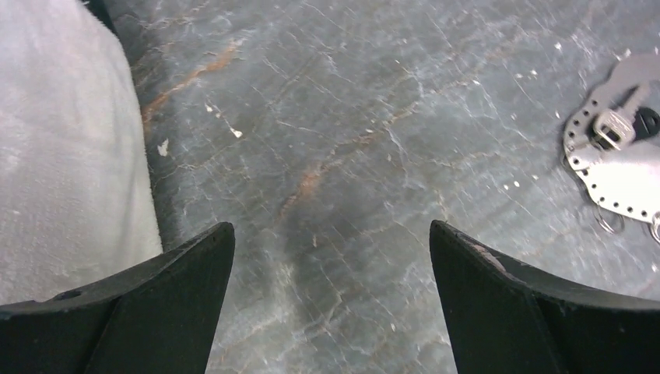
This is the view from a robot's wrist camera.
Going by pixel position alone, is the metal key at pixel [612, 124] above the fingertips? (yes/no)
Yes
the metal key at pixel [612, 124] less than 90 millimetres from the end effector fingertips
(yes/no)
No
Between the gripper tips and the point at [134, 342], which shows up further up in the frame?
The gripper tips
